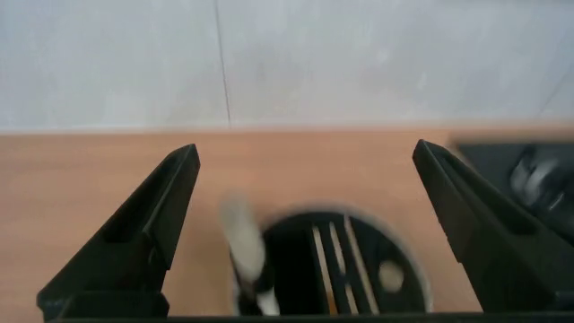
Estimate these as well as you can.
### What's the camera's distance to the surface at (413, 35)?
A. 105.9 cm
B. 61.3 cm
B. 61.3 cm

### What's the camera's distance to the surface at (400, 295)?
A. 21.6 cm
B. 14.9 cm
A. 21.6 cm

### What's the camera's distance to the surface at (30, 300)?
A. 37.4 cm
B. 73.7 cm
A. 37.4 cm

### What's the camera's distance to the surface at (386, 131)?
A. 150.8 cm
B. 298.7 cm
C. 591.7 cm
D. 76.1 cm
D. 76.1 cm

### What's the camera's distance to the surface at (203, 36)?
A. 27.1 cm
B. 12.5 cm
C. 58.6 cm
C. 58.6 cm

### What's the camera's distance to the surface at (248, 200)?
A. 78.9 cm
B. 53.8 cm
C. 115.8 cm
B. 53.8 cm

